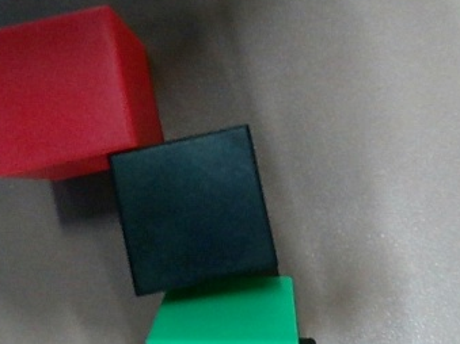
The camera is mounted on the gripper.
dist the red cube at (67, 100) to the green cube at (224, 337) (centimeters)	6.6
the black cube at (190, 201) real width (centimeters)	3.3
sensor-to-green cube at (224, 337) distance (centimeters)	11.9
